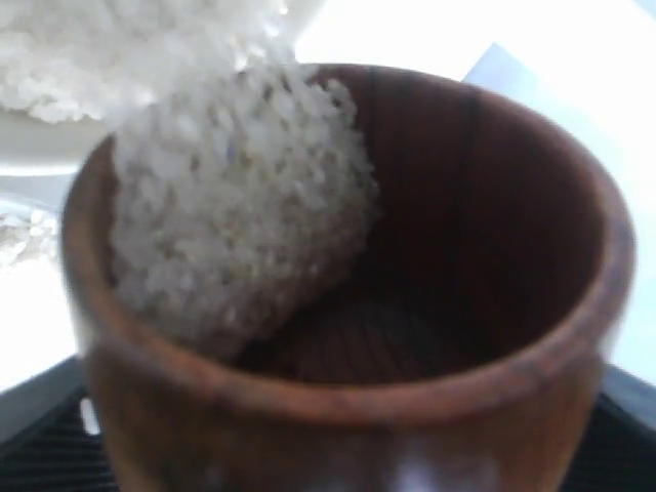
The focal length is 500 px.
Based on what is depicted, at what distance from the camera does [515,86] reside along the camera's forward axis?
42.9cm

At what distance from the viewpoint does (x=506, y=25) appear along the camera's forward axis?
0.393 m

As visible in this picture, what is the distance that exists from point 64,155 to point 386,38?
0.193 meters

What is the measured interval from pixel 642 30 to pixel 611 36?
0.065 ft

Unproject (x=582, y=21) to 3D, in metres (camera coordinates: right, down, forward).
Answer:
(0.192, -0.154, 0.383)

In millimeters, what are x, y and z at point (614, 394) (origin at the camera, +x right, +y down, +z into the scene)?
(42, 25, 75)

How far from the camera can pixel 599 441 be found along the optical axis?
0.075 metres

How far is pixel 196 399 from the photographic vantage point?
5.1cm

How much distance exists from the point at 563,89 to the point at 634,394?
386 mm

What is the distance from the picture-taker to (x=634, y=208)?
0.409 meters

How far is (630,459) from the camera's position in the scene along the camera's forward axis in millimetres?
71

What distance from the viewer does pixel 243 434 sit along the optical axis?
5.1 cm

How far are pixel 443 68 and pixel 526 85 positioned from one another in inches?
4.22

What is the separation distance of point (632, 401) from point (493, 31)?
0.361 metres

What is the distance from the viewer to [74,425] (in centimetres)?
7.6

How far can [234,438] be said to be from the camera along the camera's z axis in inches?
2.02

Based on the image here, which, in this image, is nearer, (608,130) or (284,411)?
(284,411)

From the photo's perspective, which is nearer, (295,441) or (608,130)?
(295,441)

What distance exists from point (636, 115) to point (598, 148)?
0.120 ft

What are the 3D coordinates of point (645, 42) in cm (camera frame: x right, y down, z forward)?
(23.1, -13.3, 36.9)
